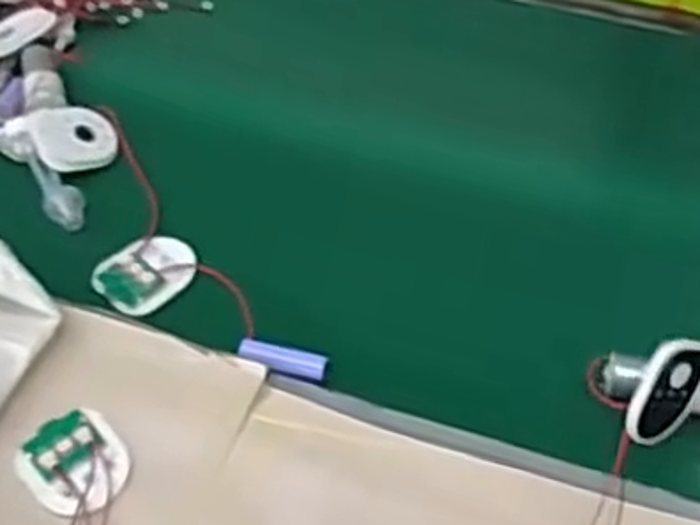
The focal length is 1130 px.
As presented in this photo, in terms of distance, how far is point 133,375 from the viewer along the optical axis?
24.52 inches

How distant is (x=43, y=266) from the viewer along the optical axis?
703 millimetres

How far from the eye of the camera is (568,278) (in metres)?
1.063

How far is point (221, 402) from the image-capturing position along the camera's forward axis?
2.011ft

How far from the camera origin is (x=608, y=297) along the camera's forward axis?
1.076 meters

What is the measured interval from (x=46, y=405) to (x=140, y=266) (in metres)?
0.112

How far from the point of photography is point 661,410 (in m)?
0.576

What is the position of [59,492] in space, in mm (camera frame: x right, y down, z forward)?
(-148, 116, 588)

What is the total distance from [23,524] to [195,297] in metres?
0.159

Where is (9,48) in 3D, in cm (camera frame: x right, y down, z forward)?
(-25.4, -16.1, 84.4)

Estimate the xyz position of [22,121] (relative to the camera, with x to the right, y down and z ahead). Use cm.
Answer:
(-22.2, -9.7, 76.8)

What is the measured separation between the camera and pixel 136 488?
58.7 centimetres

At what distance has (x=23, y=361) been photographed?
616 mm

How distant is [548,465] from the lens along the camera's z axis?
58.4 centimetres

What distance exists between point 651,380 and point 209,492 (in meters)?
0.230
